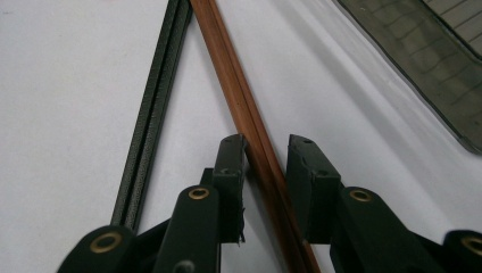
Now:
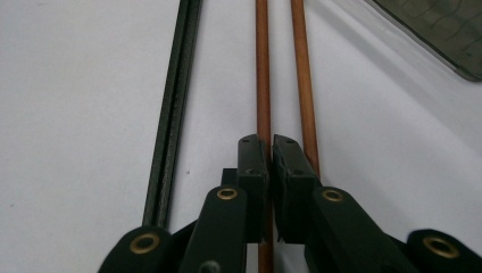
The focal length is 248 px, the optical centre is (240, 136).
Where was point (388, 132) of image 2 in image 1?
hidden
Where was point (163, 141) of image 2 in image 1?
[125, 196]
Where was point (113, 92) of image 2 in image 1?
[78, 130]
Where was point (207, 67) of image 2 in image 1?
[184, 109]
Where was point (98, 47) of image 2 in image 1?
[67, 72]
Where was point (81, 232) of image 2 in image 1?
out of view
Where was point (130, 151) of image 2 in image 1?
[89, 203]
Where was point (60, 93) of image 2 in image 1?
[20, 126]
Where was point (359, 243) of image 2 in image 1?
on the gripper
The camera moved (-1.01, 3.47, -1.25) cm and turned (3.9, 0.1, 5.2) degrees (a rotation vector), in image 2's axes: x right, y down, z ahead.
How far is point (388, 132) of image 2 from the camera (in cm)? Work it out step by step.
Same point in image 1: hidden, so can't triangulate
Estimated depth: about 11.7 cm
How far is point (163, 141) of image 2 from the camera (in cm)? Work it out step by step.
Same point in image 1: (125, 196)
Lens distortion: small
With the camera's turn undone = (125, 196) rotated by (-3.9, -0.1, -5.2) degrees = (129, 225)
Parallax in y = 225 - 141 = 84 px
Pixels from centre = 225 - 136 = 89 px
Depth = (focal length * move down - pixels from centre * move ahead) / parallax = (248 * 3.47 - 89 * (-1.25)) / 84 = (860.56 - (-111.25)) / 84 = 971.81 / 84 = 11.6 cm
